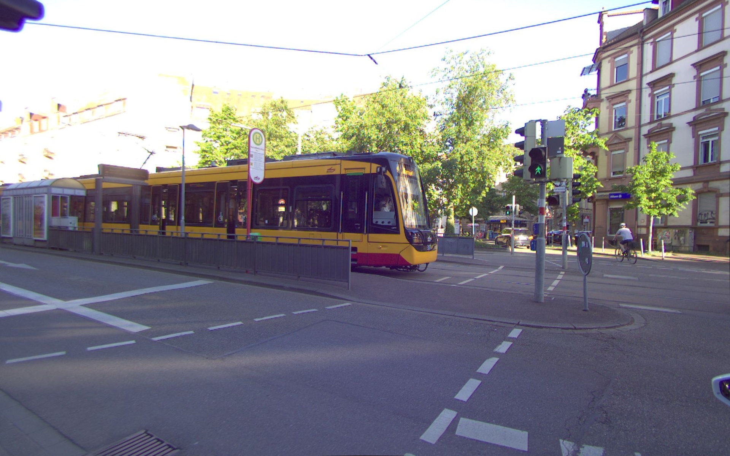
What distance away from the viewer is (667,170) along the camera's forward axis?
76.1ft

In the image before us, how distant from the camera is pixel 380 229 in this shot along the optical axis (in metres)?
10.2

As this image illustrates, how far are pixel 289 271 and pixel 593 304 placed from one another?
612 cm

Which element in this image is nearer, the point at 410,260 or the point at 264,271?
the point at 264,271

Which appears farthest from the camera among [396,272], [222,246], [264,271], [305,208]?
[305,208]

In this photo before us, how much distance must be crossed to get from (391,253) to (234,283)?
13.2 ft

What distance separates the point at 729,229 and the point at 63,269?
31369 millimetres

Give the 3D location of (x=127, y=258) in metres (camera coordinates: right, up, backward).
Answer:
(-7.32, -0.80, -11.42)

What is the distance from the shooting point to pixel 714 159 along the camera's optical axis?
74.7ft

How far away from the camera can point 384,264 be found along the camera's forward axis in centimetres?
1243

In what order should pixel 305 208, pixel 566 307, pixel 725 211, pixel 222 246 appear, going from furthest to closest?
1. pixel 725 211
2. pixel 305 208
3. pixel 222 246
4. pixel 566 307

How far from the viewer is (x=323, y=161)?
35.8 ft

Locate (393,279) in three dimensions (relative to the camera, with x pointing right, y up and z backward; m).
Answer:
(0.60, -1.11, -8.81)

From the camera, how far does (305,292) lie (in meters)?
7.47

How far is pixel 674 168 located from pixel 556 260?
16.9 m

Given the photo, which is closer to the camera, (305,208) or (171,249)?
(171,249)

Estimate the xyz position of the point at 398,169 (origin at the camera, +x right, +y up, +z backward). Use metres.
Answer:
(0.87, 1.69, -10.70)

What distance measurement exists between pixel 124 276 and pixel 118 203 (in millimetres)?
15496

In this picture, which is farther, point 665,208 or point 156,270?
point 665,208

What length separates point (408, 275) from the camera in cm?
1006

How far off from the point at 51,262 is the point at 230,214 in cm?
647

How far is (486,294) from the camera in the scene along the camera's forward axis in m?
7.35

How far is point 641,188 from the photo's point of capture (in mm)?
22545
